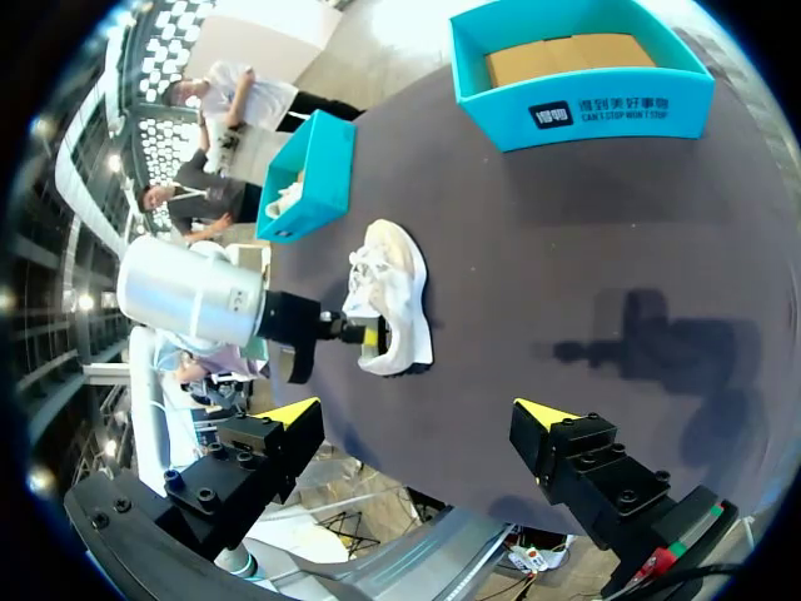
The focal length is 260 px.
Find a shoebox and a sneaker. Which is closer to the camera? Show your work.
Shoebox: at (316, 157), depth ≈ 54.0 cm
Sneaker: at (388, 268), depth ≈ 41.9 cm
Compare the depths: 41.9 < 54.0
Closer to the camera: sneaker
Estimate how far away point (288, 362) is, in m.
0.30
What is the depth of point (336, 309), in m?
0.65
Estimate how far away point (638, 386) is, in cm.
24.4
